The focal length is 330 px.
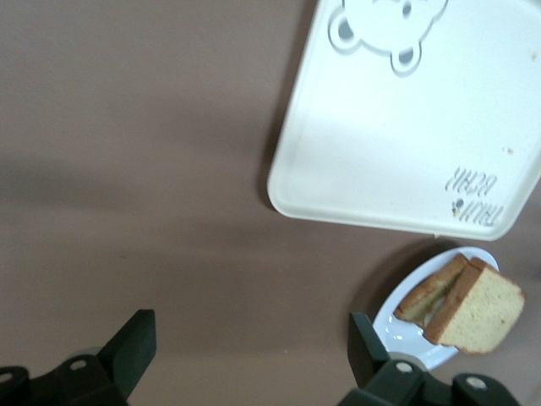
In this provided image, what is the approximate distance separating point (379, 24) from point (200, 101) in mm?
170

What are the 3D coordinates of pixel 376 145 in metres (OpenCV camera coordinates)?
(0.106, -0.062, 0.335)

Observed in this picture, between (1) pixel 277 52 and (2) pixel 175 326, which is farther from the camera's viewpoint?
(2) pixel 175 326

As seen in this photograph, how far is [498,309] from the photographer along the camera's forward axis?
413 millimetres

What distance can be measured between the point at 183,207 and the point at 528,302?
648mm

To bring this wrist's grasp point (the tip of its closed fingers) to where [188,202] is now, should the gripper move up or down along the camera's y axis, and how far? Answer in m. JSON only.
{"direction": "up", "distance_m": 0.066}

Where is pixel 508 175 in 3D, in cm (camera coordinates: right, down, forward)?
(30.9, -4.1, 42.6)

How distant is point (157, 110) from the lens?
0.25 meters

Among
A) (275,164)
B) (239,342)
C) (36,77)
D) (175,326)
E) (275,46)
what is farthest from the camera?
(239,342)

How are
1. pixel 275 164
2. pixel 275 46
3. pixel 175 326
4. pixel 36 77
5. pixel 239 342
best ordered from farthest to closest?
pixel 239 342 → pixel 175 326 → pixel 275 164 → pixel 275 46 → pixel 36 77

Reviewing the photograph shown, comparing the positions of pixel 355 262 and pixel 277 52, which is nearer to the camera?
pixel 277 52

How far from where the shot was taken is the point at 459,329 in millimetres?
393

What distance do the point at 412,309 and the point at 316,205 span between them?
0.21 metres

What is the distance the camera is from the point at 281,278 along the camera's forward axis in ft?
1.20

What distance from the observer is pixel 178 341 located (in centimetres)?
34.8

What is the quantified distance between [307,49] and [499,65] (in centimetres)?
22.9

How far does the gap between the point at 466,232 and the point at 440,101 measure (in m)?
0.20

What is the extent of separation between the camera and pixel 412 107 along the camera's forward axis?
1.090 feet

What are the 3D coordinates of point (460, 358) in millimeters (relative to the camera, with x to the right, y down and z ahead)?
(337, 273, 585)

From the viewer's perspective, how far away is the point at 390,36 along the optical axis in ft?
0.96

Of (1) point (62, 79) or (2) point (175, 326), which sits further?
(2) point (175, 326)

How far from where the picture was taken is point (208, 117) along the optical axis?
269 mm

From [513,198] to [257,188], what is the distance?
0.38 metres

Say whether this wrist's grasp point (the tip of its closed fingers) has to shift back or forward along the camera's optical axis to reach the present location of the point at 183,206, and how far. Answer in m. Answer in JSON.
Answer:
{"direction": "forward", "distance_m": 0.127}

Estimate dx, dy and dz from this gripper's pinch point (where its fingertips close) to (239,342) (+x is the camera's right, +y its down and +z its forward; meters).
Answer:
(-0.029, 0.095, 0.215)

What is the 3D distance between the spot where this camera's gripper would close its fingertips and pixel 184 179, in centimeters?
16.0

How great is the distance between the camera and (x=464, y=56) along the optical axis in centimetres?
32.9
